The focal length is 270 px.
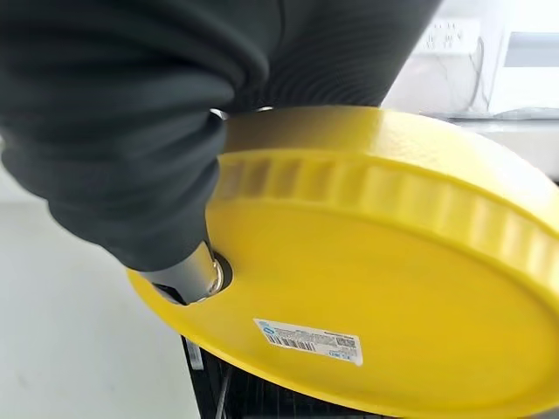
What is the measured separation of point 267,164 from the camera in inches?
2.93

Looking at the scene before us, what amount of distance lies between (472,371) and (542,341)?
0.05 metres

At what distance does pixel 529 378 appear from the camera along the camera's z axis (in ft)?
0.41

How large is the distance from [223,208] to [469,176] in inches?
2.62

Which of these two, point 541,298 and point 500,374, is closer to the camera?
point 541,298

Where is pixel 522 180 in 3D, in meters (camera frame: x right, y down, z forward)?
(0.069, -0.012, 0.074)

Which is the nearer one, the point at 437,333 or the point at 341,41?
the point at 341,41

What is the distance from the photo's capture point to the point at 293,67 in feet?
0.23

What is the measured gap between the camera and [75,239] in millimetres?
296

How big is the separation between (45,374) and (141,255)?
1.511ft

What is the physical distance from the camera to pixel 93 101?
41mm

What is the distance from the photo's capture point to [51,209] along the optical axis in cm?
5.7

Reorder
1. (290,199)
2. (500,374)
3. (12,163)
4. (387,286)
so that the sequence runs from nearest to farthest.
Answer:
(12,163) < (290,199) < (387,286) < (500,374)

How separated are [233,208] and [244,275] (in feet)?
0.17

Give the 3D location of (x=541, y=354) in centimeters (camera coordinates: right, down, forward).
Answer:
(10.9, 5.2, 10.9)

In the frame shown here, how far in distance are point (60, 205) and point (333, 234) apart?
0.07 m

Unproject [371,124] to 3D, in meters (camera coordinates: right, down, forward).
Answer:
(0.027, -0.026, 0.072)

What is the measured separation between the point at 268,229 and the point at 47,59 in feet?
0.23

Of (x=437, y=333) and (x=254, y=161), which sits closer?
(x=254, y=161)

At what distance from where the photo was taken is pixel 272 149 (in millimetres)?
73

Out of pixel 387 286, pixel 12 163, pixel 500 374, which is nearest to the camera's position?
pixel 12 163

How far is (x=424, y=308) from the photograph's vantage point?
0.359ft

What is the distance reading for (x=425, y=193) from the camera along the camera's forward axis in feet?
0.22
